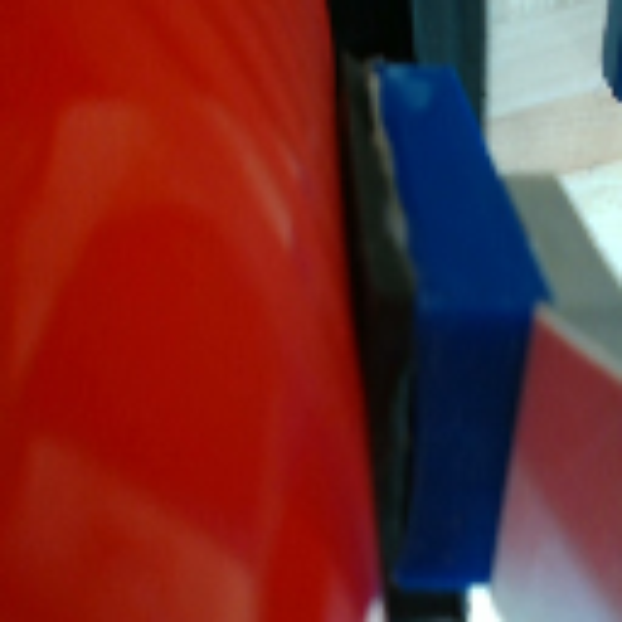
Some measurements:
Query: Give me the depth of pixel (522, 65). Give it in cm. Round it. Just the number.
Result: 50
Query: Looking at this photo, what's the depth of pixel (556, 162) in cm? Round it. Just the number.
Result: 47
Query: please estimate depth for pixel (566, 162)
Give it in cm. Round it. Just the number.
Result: 47
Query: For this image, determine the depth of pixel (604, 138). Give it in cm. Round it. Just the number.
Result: 47
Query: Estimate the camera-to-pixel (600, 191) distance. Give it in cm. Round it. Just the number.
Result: 46
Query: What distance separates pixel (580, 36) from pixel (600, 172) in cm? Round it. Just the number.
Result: 9
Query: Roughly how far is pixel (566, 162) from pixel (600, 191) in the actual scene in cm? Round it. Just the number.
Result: 3
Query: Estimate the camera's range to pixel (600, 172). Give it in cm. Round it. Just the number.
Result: 46
